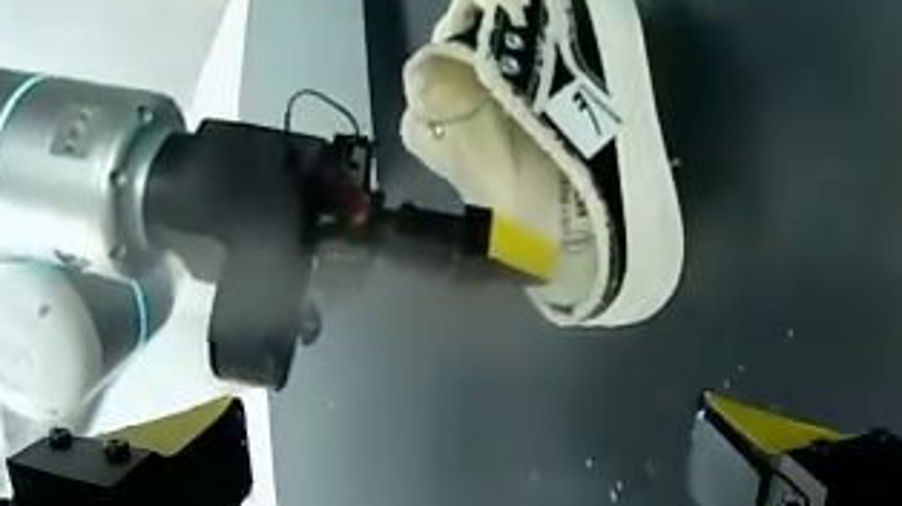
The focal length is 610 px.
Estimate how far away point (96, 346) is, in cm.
28.1
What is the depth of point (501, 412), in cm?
38.2
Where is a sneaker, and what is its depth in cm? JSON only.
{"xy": [532, 102], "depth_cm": 27.7}
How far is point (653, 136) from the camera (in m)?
0.292
